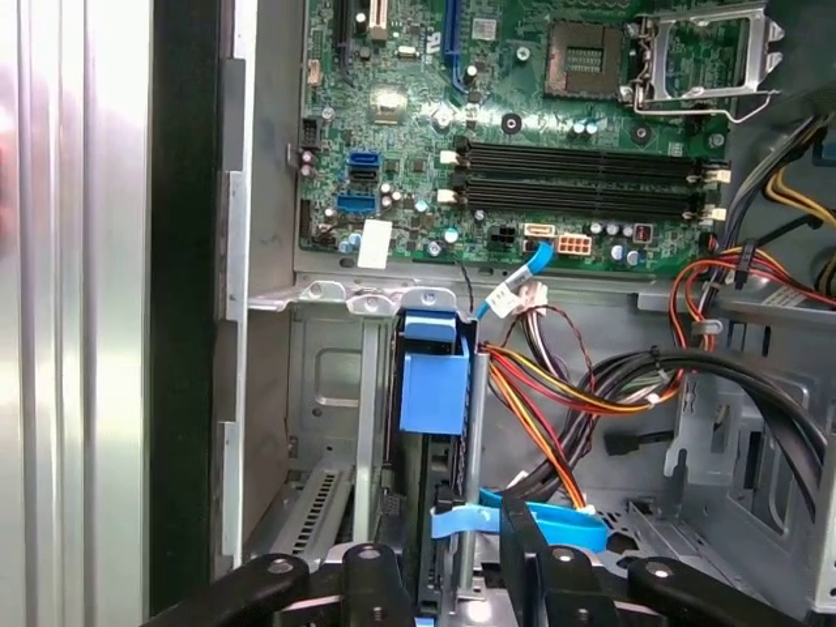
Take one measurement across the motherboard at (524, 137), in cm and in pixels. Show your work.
Actual size ≈ 24.4 cm
Edges: (301, 137), (725, 137)
Apparent size = 725 - 301 = 424 px
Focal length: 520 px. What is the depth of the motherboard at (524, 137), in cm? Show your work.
Depth = focal length * actual size / apparent size = 520 * 24.4 / 424 = 29.9 cm
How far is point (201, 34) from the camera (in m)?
0.143
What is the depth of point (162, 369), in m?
0.153
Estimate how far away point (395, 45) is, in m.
0.293
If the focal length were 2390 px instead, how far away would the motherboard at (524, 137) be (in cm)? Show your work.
Depth = focal length * actual size / apparent size = 2390 * 24.4 / 424 = 137.5 cm
